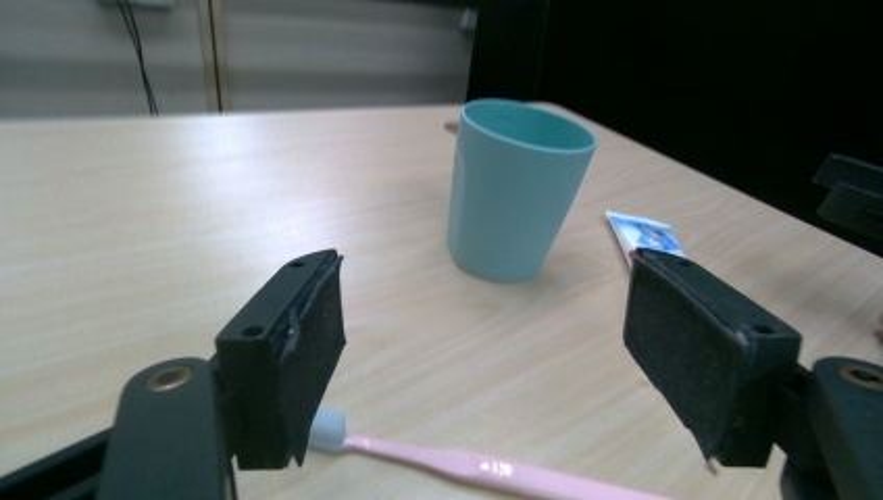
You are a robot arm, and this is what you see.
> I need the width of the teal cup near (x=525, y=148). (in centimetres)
7.4 centimetres
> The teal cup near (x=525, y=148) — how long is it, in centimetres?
I'd say 12.4 centimetres.
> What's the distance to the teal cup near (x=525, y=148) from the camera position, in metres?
Approximately 0.246 metres.
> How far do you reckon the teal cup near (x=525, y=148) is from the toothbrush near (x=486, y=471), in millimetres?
Around 161 millimetres, point to point.
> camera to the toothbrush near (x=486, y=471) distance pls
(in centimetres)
Roughly 19.4 centimetres.
